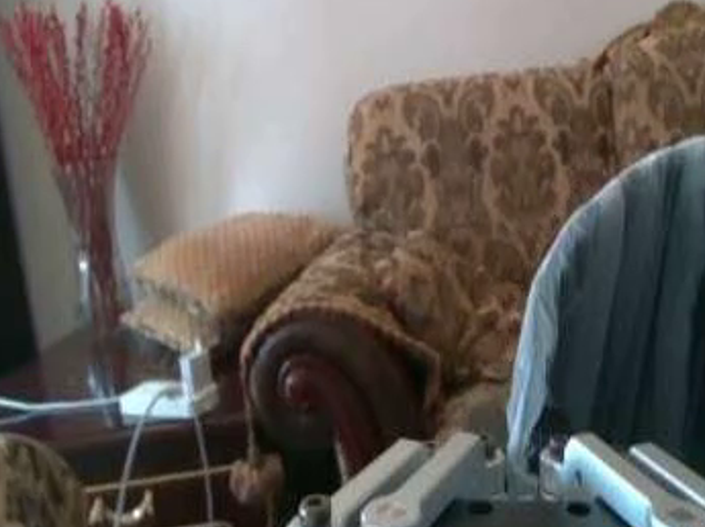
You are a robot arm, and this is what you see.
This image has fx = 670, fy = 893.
Comparing point [201, 39] and point [78, 456], the more distant object is point [201, 39].
Point [601, 31] has a depth from the camera of 1.97m.
The distance between the lens and point [242, 182] is 2.27m.
The image puts point [156, 225] at a depth of 2.34m.
The distance between the lens and point [11, 313] is 2.40m.
